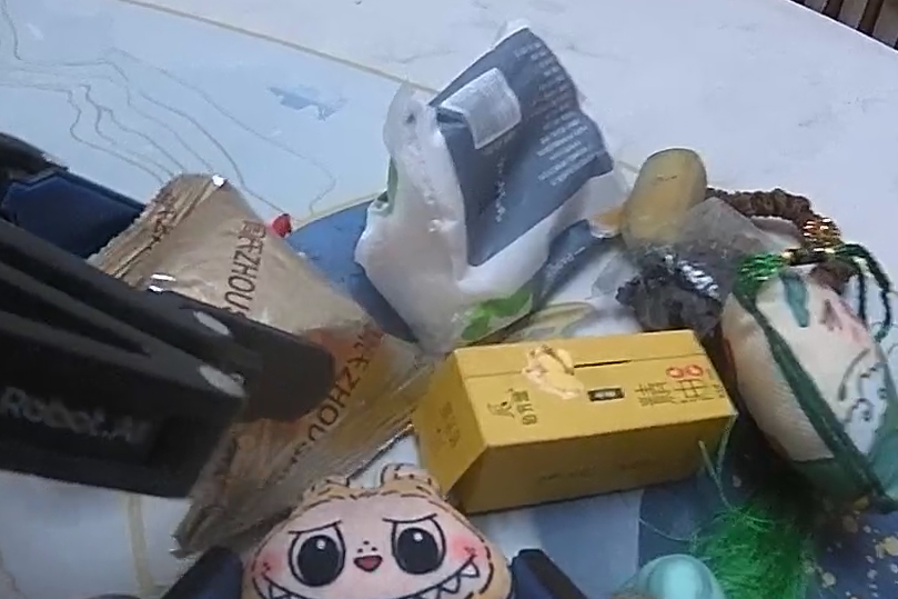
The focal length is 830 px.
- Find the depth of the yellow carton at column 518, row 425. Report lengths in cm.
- 17.6 centimetres.
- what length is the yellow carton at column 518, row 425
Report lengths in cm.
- 7.5 centimetres.
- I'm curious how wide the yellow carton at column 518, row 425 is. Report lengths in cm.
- 3.8 centimetres.
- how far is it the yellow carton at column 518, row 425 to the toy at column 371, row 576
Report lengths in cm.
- 6.3 centimetres.
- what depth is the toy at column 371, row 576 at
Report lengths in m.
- 0.124 metres.
